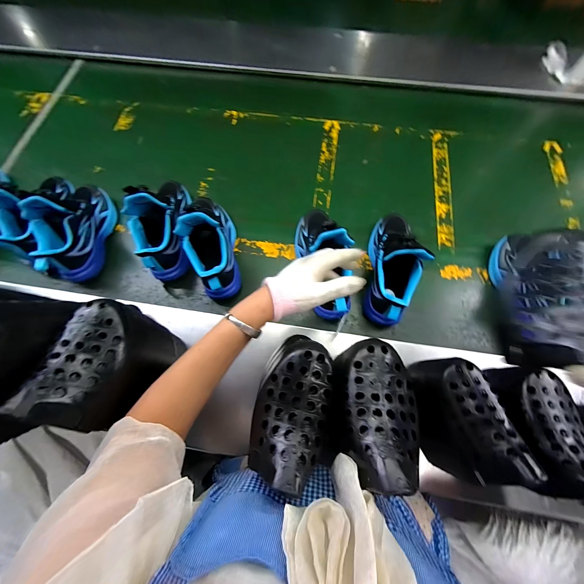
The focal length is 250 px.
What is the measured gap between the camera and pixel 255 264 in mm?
574

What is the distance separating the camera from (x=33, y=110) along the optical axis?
712mm

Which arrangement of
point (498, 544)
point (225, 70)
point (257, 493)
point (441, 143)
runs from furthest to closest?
point (225, 70)
point (441, 143)
point (498, 544)
point (257, 493)

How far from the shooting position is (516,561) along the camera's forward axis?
39.7cm

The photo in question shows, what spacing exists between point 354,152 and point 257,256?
0.397m

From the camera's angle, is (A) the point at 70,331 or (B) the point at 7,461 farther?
(B) the point at 7,461

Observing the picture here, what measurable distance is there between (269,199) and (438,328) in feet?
1.773

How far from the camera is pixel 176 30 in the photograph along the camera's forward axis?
2.892 feet

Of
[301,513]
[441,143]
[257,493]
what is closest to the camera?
[301,513]

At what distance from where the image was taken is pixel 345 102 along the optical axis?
70.8cm

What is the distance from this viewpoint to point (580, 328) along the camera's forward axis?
0.709ft

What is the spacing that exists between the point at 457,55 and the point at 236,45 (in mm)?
776

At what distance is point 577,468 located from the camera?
0.947ft

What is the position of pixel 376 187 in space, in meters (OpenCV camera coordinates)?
(0.216, -0.267, 0.632)

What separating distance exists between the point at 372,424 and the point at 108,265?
0.645 m

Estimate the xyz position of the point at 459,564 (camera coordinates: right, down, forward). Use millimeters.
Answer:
(308, 500, 455)

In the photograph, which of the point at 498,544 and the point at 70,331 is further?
the point at 498,544

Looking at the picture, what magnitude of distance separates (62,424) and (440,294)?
2.157ft

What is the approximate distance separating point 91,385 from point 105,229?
1.467 ft

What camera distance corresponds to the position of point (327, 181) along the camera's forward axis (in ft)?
2.107

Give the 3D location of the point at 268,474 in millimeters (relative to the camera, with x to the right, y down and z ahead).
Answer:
(-23, 176, 238)

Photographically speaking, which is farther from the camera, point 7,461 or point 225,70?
point 225,70

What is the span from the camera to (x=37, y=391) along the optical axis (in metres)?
0.245
